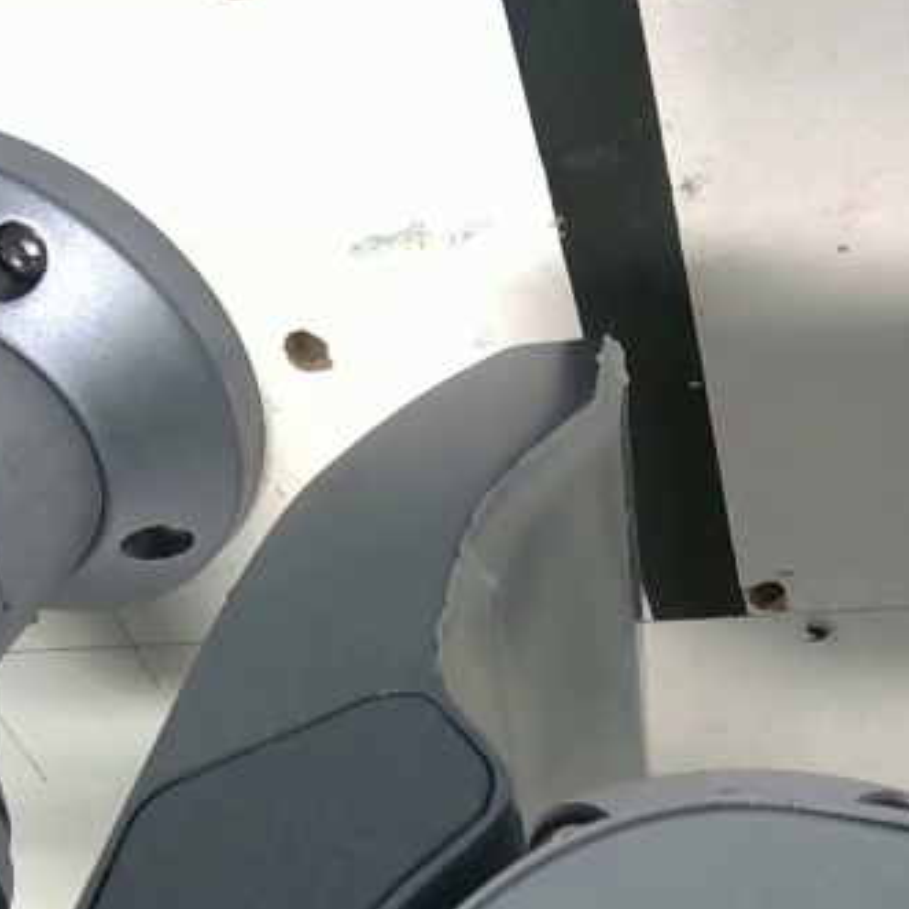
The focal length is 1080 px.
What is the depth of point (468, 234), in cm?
18.2
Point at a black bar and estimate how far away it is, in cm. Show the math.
Location: (605, 201)
Edge pixels: (559, 228), (675, 207)
Span in pixels = √((675 − 559)² + (228 − 207)²) = 118 px
Actual span ≈ 2.0 cm
Distance = focal length × actual span / span in pixels = 1080 × 2.0 / 118 = 18.3 cm
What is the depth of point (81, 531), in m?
0.19
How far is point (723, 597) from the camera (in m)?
0.22
